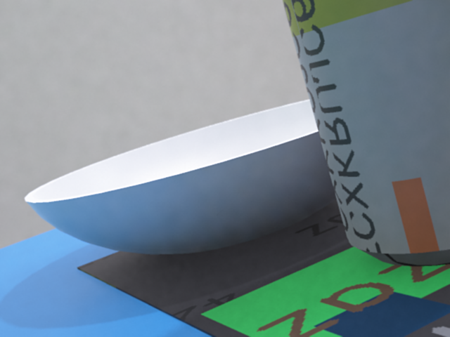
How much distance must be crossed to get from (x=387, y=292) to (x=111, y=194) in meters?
0.098

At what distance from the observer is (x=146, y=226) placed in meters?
0.251

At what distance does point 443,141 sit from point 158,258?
0.145m

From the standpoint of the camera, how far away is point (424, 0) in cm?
17.7

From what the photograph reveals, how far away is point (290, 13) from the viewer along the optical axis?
206 mm

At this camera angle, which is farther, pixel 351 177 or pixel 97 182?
pixel 97 182

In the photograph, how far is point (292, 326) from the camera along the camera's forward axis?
7.23 inches

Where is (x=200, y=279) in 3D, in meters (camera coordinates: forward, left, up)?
(0.249, 0.008, -0.037)

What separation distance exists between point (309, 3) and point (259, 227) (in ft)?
0.311

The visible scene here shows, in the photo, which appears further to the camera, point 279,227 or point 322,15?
point 279,227

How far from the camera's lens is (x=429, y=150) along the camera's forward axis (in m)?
0.184

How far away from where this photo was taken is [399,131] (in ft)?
0.611

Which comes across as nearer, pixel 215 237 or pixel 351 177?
pixel 351 177

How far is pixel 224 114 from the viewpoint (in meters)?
3.102

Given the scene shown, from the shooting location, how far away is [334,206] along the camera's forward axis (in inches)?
11.77

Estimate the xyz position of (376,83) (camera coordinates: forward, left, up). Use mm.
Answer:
(186, -38, 21)

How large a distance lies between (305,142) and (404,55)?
0.207 feet
